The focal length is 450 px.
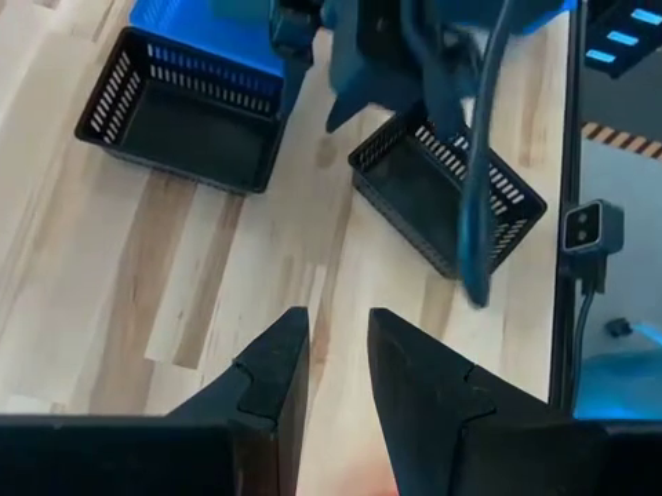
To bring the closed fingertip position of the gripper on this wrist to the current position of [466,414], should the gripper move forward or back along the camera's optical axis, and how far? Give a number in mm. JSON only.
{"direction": "back", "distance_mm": 49}

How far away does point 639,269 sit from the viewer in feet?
5.19

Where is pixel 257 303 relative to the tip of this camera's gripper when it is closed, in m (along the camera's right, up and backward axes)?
(-0.069, -0.029, -0.281)

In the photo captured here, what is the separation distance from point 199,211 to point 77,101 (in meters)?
0.15

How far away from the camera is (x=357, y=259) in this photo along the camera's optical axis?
16.62 inches

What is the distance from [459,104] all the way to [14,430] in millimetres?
244

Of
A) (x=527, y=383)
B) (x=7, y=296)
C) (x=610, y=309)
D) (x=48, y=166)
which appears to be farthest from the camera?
(x=610, y=309)

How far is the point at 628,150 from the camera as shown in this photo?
5.600 ft

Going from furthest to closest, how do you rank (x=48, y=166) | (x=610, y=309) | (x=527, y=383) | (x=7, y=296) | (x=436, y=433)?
(x=610, y=309), (x=527, y=383), (x=48, y=166), (x=7, y=296), (x=436, y=433)

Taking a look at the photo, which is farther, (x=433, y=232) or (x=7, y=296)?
(x=433, y=232)

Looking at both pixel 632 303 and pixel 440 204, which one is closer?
pixel 440 204

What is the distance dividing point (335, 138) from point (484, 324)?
0.23 m

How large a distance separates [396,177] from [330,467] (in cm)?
27.5

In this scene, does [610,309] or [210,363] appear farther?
[610,309]

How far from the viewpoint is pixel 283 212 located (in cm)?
41.7

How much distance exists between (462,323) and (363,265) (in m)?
0.11

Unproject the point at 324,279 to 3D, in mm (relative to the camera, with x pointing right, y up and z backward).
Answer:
(-6, -28, -410)

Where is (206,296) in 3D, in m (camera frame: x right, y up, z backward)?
(-0.109, -0.043, -0.382)

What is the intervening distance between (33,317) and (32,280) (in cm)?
3.1

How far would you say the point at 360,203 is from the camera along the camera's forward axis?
0.44m

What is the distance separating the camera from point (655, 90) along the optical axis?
179.0 centimetres

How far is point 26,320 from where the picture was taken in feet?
1.13

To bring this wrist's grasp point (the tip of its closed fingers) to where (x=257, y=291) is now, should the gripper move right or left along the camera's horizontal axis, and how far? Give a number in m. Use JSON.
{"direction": "left", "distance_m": 0.069}

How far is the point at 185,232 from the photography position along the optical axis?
0.39m

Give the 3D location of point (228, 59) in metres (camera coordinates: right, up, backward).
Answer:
(-0.089, 0.162, -0.381)

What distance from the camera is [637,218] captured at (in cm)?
163.7

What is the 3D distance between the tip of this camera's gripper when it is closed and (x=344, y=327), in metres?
0.30
